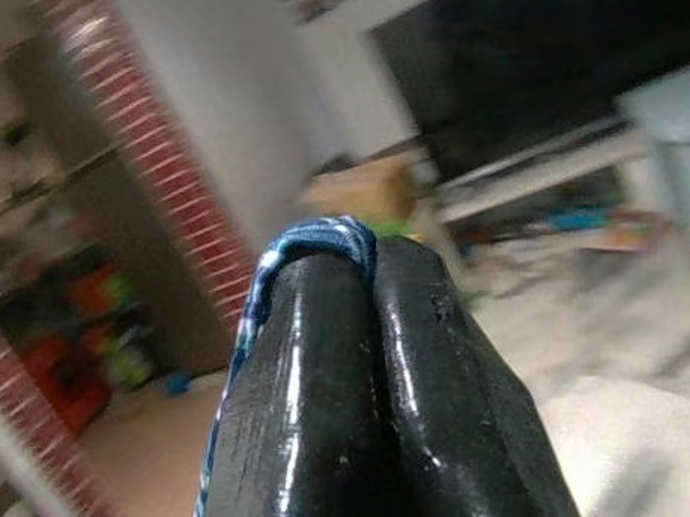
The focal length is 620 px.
the spot at pixel x=396, y=441 z-depth: 64 mm
the spot at pixel x=12, y=496 depth from viewpoint: 1002 mm
the spot at pixel x=35, y=439 observed depth: 1115 mm
depth reading for the spot at pixel x=388, y=347: 71 mm
distance camera to the spot at pixel x=445, y=373: 65 mm
the spot at pixel x=433, y=284 camera range: 79 mm
the spot at pixel x=403, y=353 distance from viewpoint: 68 mm
